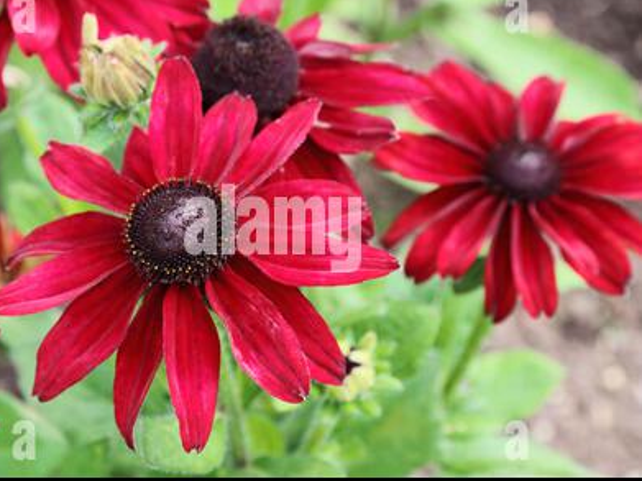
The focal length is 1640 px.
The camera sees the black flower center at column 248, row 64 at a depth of 15.1in.
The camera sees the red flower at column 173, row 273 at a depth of 13.4in.
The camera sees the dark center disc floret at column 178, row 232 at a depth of 13.3in.
